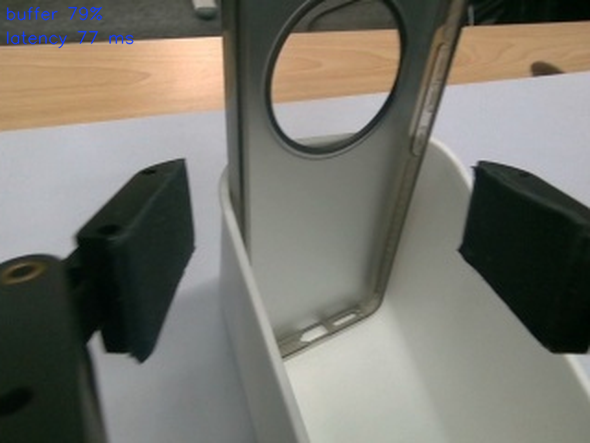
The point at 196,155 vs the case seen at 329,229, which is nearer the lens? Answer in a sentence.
Of the two, the point at 196,155 and the case seen at 329,229, the one nearest the camera is the case seen at 329,229.
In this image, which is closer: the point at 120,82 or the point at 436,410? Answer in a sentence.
Comparing how far the point at 120,82 and the point at 436,410 are from the camera, the nearer is the point at 436,410.
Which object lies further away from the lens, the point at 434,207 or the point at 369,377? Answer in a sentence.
Of the two, the point at 434,207 and the point at 369,377, the farther is the point at 369,377.
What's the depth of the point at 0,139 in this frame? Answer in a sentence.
Looking through the camera, the point at 0,139 is about 0.228 m away.
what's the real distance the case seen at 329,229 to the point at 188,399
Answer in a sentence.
Measured in 3D, the distance from the case seen at 329,229 to the point at 188,399 is 0.100 m.
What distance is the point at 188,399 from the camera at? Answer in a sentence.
The distance from the camera to the point at 188,399 is 0.182 m.
